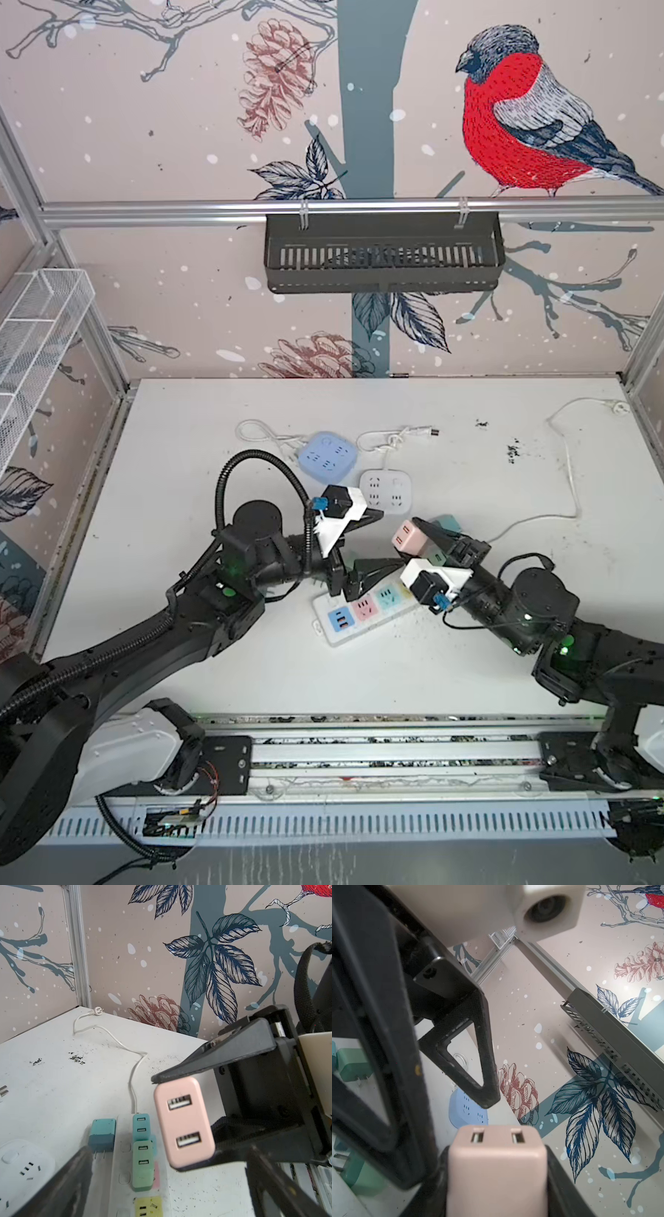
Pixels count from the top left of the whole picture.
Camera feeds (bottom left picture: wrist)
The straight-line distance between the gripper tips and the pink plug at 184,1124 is 17 mm.
